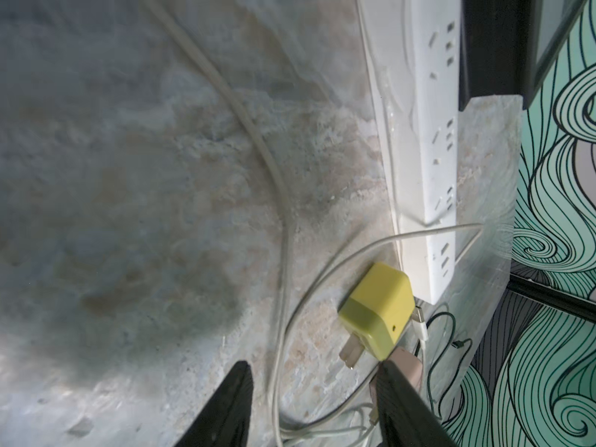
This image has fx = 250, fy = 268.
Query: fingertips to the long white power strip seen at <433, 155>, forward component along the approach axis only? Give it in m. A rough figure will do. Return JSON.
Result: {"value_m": 0.08}
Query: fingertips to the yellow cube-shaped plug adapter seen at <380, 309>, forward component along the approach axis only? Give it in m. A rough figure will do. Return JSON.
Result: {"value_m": 0.05}
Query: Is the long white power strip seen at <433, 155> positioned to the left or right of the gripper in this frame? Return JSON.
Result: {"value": "right"}
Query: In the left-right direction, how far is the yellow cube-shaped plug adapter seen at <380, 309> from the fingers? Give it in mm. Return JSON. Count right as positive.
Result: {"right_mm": 41}
